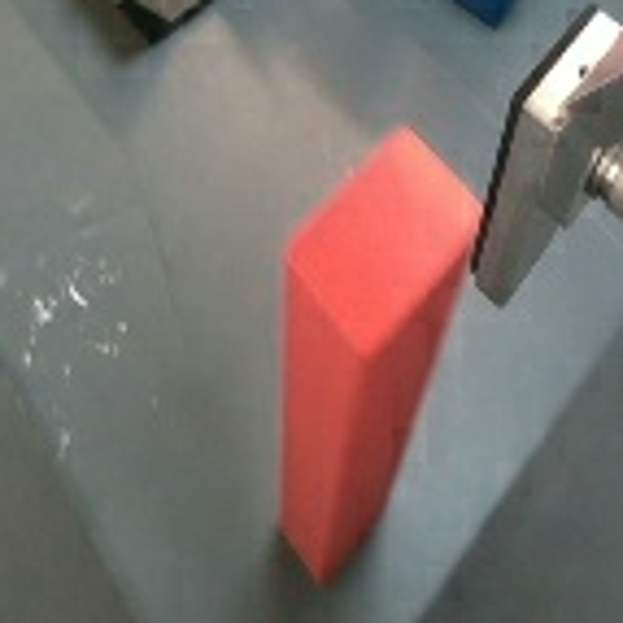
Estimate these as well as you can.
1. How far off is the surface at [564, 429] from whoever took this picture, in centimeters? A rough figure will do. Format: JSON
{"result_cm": 28}
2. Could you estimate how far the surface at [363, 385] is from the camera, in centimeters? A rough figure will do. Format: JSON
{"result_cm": 15}
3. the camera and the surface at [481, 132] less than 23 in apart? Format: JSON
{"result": true}
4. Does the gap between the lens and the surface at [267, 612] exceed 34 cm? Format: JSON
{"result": false}
